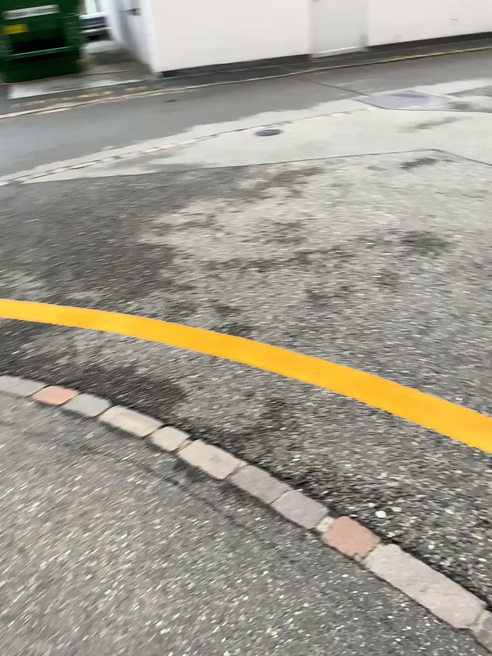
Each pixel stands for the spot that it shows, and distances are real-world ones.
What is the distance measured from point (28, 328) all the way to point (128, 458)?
1.19m

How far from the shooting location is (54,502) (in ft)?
5.42

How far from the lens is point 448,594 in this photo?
1299 millimetres

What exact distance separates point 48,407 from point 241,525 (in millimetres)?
952

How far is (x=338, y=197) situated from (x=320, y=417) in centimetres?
233

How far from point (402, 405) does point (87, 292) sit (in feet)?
5.96

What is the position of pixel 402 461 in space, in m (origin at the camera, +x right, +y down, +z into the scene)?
(0.49, 0.44, 1.69)

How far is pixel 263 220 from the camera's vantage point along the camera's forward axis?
360 cm

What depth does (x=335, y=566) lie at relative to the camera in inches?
53.8

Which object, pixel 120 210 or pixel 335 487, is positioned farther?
pixel 120 210

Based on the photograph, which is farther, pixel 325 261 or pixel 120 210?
pixel 120 210

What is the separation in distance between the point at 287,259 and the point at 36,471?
179 centimetres

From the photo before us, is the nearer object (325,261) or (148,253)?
(325,261)

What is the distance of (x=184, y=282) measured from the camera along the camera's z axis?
9.63 ft

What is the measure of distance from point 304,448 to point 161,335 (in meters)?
0.96

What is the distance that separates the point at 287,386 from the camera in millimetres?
2068

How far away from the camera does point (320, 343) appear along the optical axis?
2.28m

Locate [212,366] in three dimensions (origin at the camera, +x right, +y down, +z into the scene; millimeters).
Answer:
(-133, 188, 2236)

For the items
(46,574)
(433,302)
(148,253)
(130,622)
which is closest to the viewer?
(130,622)

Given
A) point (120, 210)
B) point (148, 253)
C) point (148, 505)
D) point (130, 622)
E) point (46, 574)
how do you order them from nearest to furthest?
1. point (130, 622)
2. point (46, 574)
3. point (148, 505)
4. point (148, 253)
5. point (120, 210)

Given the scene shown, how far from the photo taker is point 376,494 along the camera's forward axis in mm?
1583

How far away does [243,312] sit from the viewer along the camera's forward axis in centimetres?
258

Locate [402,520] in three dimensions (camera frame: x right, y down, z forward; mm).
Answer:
(436, 552, 1501)
